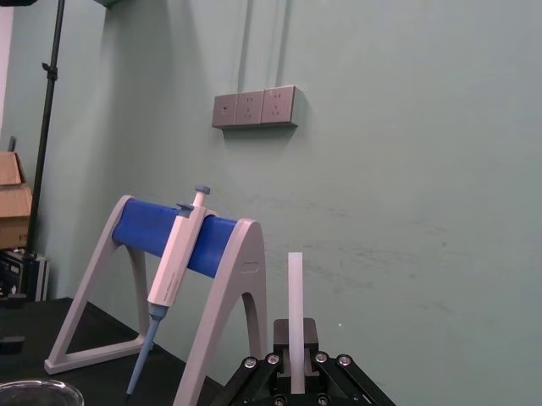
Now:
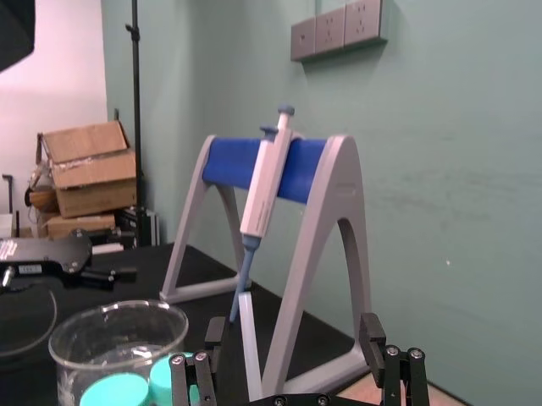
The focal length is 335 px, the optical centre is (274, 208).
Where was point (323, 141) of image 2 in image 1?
[233, 222]
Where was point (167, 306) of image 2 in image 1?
[62, 385]
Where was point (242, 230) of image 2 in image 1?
[150, 300]
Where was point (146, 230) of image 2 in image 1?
[32, 279]
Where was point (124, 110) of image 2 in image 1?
[24, 142]
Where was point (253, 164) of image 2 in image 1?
[167, 232]
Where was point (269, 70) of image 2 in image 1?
[191, 131]
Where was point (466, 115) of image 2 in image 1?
[356, 197]
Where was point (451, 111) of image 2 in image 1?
[345, 192]
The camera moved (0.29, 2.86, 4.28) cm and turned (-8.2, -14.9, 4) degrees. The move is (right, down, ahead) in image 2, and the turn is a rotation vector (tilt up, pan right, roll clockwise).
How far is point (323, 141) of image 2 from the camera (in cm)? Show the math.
Match in image 1: (233, 222)
Lens distortion: small
With the camera's turn undone = (233, 222) rotated by (8.2, 14.9, -4) degrees = (320, 173)
Disparity in y = 173 - 141 = 32 px
Pixels from centre = 173 - 208 = -35 px
Depth = (focal length * move down - pixels from centre * move ahead) / disparity = (335 * 2.86 - (-35) * 4.28) / 32 = (958.1 - (-149.8)) / 32 = 1107.9 / 32 = 34.6 cm
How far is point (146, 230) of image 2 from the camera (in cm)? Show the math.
Match in image 1: (32, 279)
Lens distortion: small
With the camera's turn undone = (32, 279) rotated by (8.2, 14.9, -4) degrees = (152, 235)
Disparity in x = 152 - 146 = 6 px, too small to triangulate
Depth by eye ≈ 165.9 cm
